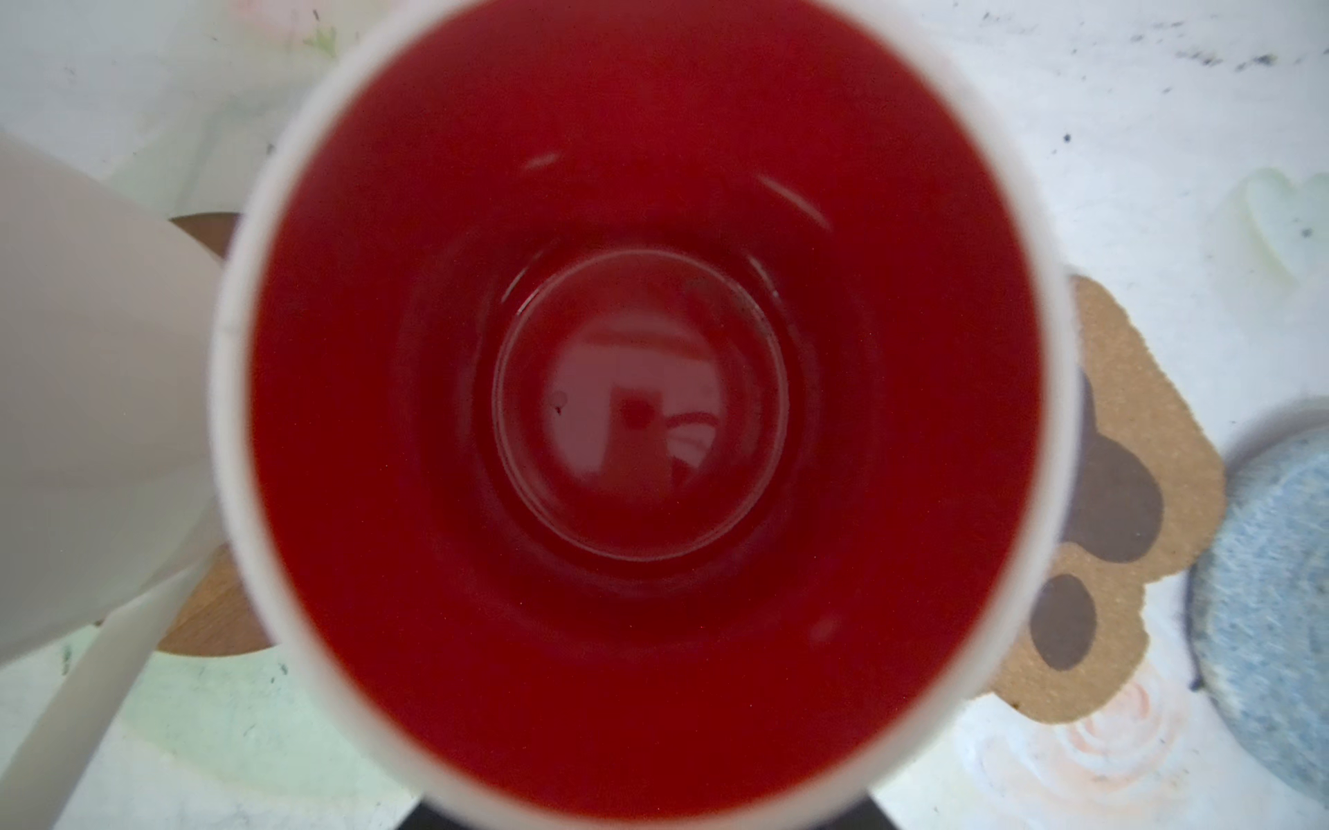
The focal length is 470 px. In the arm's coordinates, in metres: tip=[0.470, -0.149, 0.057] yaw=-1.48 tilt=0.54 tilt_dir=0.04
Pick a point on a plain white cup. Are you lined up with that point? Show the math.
Plain white cup: at (824, 793)
Where the gripper would land: (639, 597)
Offset right in the image: about 0.016 m
Offset up in the image: about 0.013 m, ignoring height (the point only appears below the landing spot because of the viewpoint)
Image right, in the arm's axes = (cos(yaw), sin(yaw)) = (cos(-1.48), sin(-1.48)) = (0.091, -0.996)
Image up, in the arm's axes = (-sin(yaw), cos(yaw)) = (0.996, 0.091)
Move = offset right * image right + offset up * image up = 0.016 * (0.091, -0.996) + 0.013 * (0.996, 0.091) = (0.014, -0.015) m
Goal = tip + move = (0.470, -0.149) + (0.014, -0.015) = (0.484, -0.164) m
Length of the move = sqrt(0.014^2 + (-0.015)^2) = 0.021 m
Lined up (within 0.02 m)? 0.021 >= 0.02, so no
